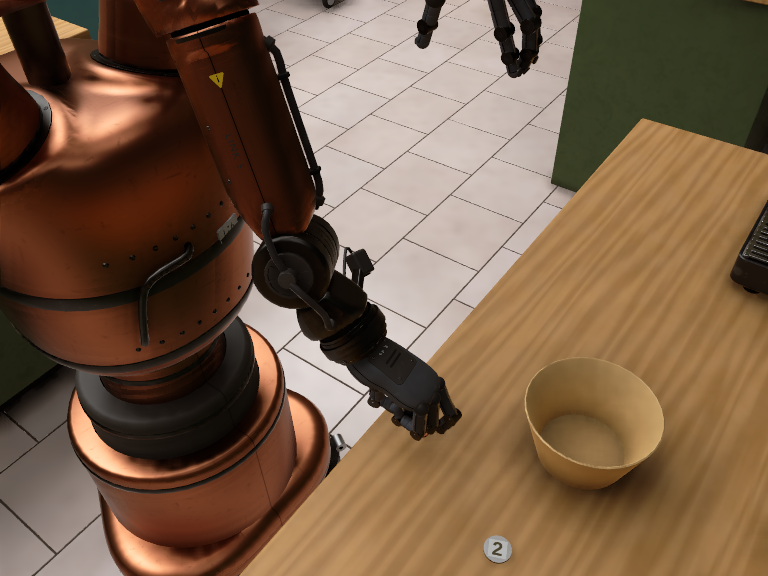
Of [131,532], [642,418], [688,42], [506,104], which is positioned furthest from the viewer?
[506,104]

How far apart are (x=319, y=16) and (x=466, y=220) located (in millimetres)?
1935

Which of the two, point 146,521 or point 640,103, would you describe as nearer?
point 146,521

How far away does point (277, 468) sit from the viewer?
1.30 m

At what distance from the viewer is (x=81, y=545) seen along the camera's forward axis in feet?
5.12

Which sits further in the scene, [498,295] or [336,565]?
[498,295]

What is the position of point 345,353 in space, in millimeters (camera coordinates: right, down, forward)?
(-34, 58, 600)

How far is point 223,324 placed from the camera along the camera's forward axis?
995 millimetres

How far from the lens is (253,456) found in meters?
1.20

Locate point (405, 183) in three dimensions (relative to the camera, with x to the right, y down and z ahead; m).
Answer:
(0.081, -0.394, 2.562)

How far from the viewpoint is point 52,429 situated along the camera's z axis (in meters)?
1.79

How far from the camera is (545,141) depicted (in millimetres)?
2748

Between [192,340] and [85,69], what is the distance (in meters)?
0.38

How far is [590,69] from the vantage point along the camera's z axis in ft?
7.16

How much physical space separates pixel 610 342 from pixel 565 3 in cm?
346.6

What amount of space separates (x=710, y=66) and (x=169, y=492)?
1822mm

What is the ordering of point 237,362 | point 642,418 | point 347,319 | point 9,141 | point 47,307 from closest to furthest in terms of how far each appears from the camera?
point 347,319, point 642,418, point 9,141, point 47,307, point 237,362

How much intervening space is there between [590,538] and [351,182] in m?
2.07

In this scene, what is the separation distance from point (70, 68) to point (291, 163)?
0.49 meters

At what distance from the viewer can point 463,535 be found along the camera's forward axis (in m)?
0.63

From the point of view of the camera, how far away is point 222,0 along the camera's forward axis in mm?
483

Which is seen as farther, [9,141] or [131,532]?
[131,532]

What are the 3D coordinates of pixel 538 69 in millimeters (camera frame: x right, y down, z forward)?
(728, -1029, 3203)
